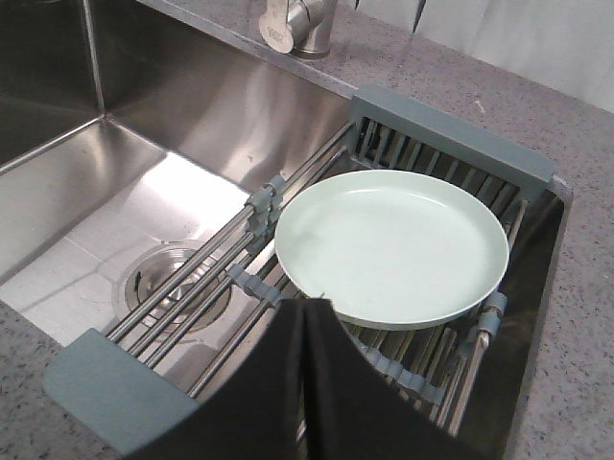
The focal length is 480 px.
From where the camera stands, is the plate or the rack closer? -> The nearer one is the rack.
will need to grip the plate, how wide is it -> That'd be about 16.6 centimeters.
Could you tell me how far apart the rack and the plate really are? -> It comes to 23.3 centimeters.
